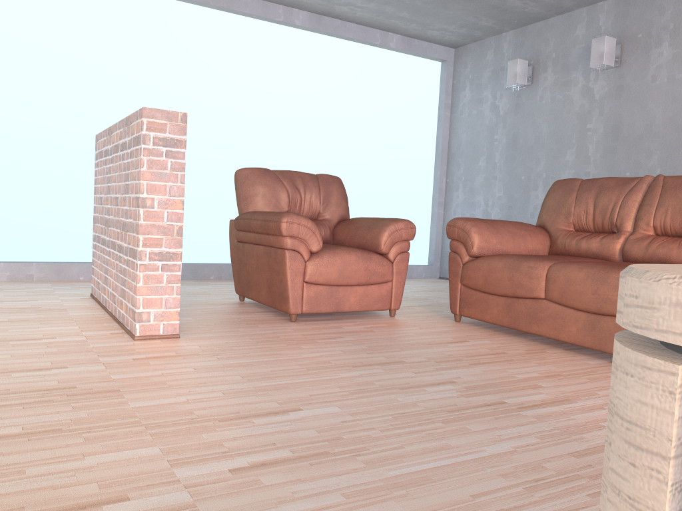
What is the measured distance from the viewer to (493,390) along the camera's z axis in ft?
7.24

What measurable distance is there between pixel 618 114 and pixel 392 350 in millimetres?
3100

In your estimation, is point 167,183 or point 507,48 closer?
point 167,183

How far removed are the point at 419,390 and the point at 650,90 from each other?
11.5ft

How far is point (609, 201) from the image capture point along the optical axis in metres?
3.56

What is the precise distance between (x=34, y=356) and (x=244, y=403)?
989 millimetres

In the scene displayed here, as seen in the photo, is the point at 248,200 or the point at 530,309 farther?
the point at 248,200

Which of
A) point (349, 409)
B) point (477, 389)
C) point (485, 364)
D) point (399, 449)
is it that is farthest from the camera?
point (485, 364)

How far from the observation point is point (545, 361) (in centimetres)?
274

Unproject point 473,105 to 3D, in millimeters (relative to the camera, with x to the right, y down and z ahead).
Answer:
(1355, -1539, 6053)

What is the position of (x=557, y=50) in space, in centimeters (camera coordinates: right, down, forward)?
(189, -179, 515)

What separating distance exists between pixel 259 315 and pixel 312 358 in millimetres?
1039

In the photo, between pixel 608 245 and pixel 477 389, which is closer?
pixel 477 389

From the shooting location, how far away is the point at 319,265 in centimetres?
338

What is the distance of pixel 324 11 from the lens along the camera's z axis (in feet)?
17.7

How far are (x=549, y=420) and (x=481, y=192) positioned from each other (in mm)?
4261

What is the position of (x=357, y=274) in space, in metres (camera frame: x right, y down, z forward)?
(0.10, 0.11, 3.52)

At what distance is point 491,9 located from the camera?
5096mm

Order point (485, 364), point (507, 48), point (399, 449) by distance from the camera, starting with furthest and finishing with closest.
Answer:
point (507, 48), point (485, 364), point (399, 449)

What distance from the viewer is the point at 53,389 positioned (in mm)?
1936

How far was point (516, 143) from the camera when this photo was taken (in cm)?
554

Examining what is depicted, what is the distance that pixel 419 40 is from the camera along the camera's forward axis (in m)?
6.07

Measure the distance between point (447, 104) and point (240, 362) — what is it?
15.4 feet
